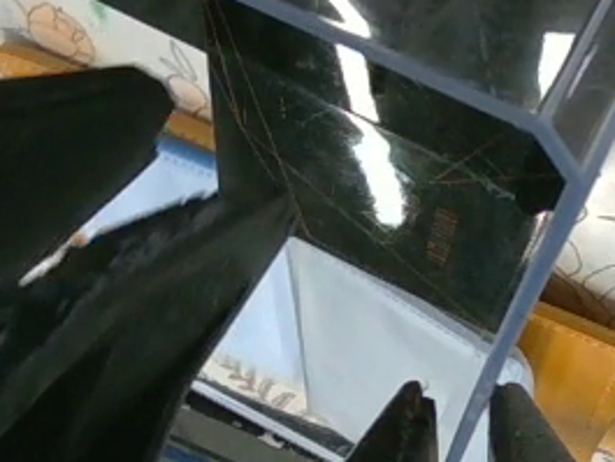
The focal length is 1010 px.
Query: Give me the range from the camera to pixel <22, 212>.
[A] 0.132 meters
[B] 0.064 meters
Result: A
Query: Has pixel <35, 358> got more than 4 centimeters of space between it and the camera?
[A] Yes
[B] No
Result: A
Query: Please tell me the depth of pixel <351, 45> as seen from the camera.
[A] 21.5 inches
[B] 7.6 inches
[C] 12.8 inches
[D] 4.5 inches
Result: D
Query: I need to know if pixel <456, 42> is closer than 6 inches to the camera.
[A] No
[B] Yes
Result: B
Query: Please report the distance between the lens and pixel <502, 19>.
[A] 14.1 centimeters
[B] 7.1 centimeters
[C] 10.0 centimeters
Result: C
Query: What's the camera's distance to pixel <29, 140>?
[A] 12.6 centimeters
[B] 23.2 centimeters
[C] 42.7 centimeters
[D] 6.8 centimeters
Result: A
